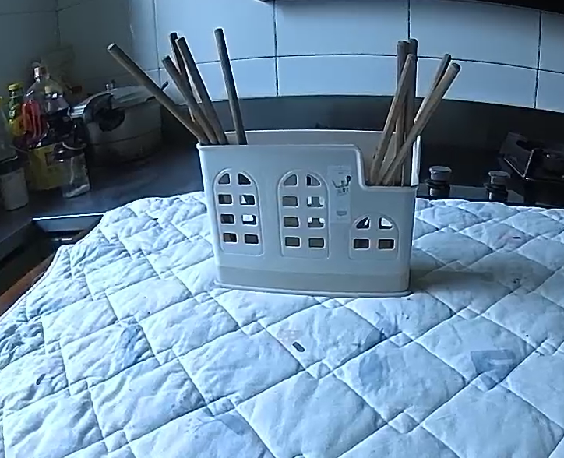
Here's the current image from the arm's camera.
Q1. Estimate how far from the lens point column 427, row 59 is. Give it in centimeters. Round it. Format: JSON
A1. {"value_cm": 112}

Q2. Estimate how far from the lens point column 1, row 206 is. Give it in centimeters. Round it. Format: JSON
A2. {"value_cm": 98}

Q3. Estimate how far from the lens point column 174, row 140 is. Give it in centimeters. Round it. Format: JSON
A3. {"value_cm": 129}

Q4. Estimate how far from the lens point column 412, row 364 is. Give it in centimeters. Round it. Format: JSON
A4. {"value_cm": 34}

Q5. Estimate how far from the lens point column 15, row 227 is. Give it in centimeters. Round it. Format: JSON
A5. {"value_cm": 84}

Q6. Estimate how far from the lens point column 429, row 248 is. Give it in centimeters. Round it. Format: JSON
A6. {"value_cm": 53}

